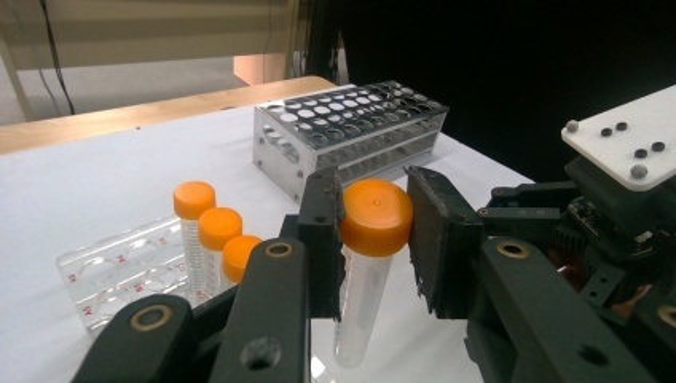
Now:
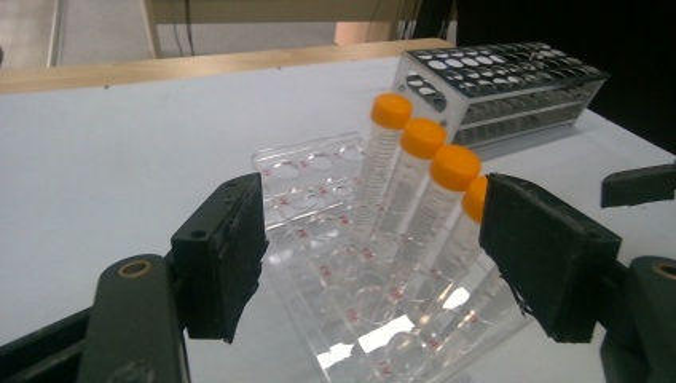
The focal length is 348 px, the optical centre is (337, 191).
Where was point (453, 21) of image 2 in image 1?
[341, 49]
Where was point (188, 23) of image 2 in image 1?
[58, 67]
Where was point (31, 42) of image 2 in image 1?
out of view
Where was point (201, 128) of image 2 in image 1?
[33, 212]
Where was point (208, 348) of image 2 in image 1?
out of view
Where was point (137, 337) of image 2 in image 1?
on the gripper
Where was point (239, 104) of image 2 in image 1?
[86, 176]
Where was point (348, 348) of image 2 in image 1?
out of view
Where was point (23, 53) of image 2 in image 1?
out of view
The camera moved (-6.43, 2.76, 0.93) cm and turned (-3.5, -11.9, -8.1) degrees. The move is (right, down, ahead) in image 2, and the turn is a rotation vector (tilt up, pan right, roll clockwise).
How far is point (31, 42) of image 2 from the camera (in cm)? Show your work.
Match in image 1: out of view, so can't triangulate
Depth: about 179.2 cm
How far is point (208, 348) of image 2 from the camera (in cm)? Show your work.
Match in image 1: out of view, so can't triangulate
Depth: about 19.4 cm
